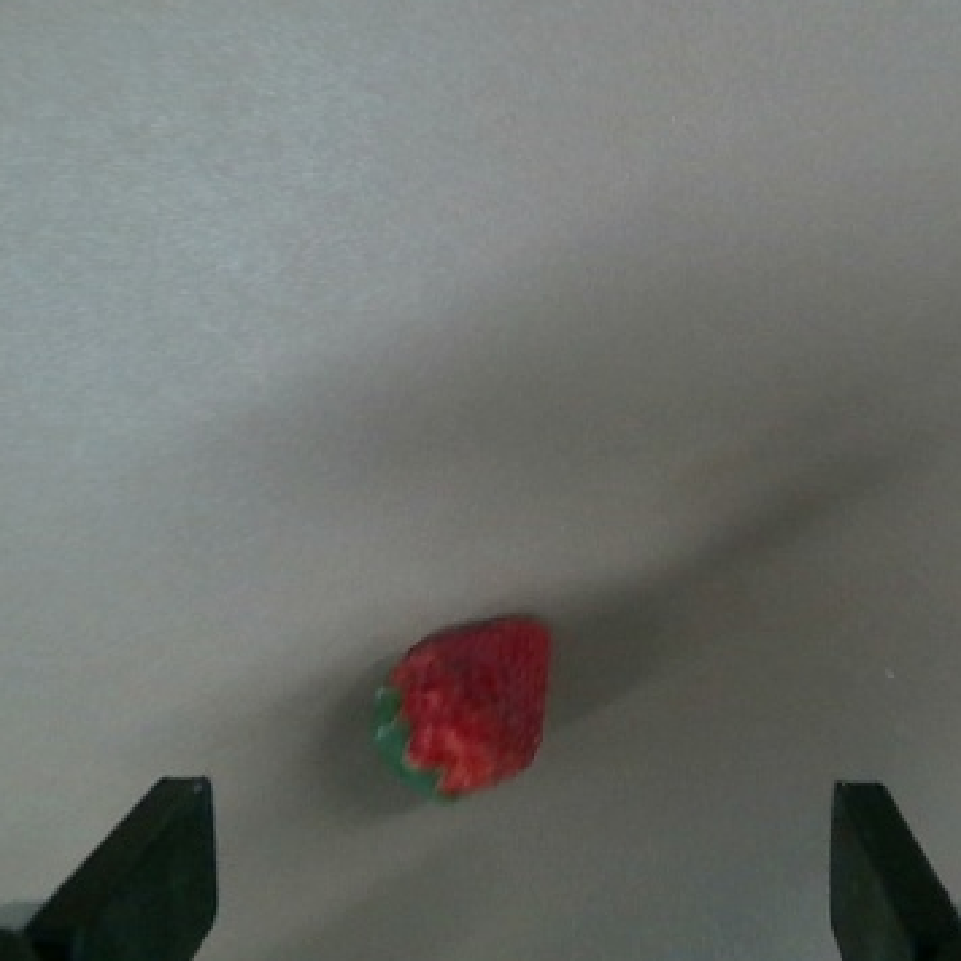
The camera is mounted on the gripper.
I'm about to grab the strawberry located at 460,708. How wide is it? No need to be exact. 3 centimetres
